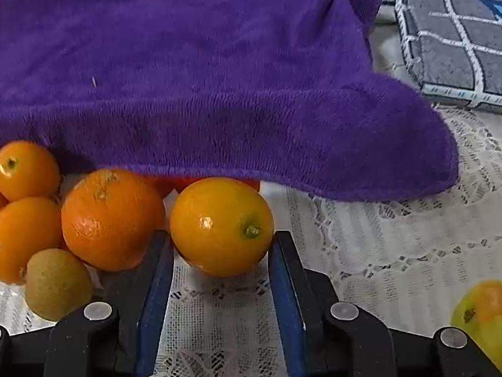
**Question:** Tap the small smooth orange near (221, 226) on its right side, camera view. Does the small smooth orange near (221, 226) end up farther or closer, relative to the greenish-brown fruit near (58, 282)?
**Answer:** closer

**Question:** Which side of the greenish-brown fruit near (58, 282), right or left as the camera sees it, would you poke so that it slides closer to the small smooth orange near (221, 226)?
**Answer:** left

